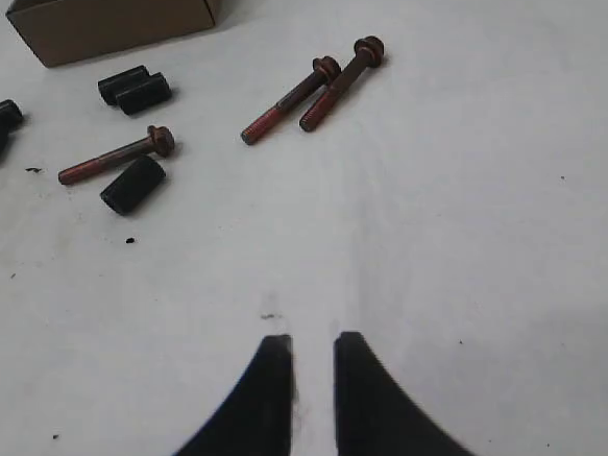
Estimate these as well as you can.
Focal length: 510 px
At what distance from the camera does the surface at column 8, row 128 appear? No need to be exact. 35 cm
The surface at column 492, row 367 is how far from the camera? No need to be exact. 19 cm
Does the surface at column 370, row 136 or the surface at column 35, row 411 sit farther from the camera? The surface at column 370, row 136
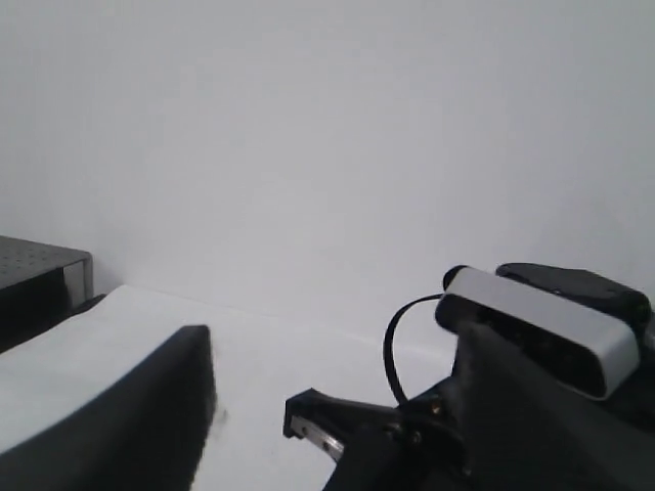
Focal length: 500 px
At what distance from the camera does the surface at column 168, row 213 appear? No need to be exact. 78 cm
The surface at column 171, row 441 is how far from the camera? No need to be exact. 9 cm
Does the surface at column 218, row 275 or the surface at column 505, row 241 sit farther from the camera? The surface at column 218, row 275
